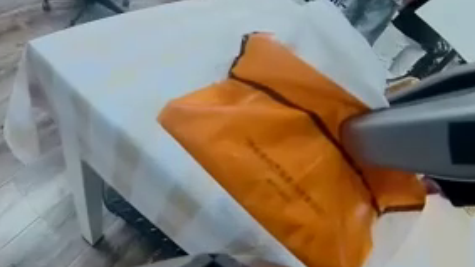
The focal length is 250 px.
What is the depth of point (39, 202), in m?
0.745
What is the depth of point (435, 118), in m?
0.078
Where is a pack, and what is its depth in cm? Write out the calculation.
Location: (282, 150)
Edge pixels: (244, 209), (356, 97)
Apparent span = sqrt((356 - 244)^2 + (209 - 97)^2) = 158 px
Real span ≈ 8.1 cm
Depth = focal length * real span / apparent span = 250 * 8.1 / 158 = 12.8 cm
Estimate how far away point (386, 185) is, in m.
0.124
